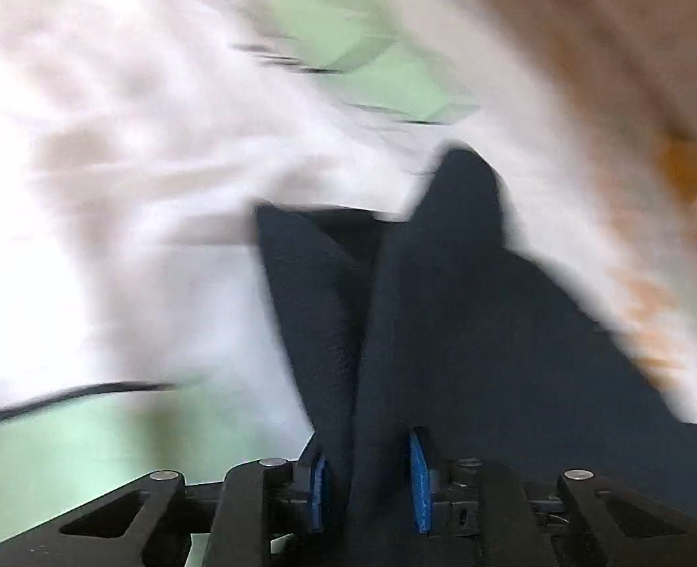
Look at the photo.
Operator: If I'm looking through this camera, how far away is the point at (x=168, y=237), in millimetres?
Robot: That's 162 mm.
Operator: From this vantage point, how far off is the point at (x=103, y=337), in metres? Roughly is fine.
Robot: Its depth is about 0.12 m.
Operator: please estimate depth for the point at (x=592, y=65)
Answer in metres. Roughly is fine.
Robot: Somewhere near 0.93 m.
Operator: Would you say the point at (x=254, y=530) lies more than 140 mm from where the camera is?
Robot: No.
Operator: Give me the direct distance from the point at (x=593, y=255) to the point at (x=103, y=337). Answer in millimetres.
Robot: Close to 416 mm.
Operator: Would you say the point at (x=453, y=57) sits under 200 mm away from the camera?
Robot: No.
